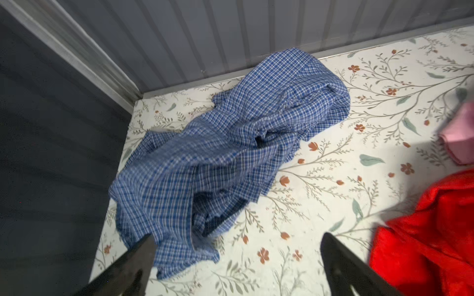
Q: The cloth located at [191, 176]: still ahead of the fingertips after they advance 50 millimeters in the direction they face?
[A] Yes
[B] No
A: A
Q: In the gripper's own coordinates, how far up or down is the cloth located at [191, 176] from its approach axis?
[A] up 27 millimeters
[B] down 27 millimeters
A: B
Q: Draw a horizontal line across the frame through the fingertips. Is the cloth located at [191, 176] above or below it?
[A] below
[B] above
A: B
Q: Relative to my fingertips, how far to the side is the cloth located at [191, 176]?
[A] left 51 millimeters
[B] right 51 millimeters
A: A
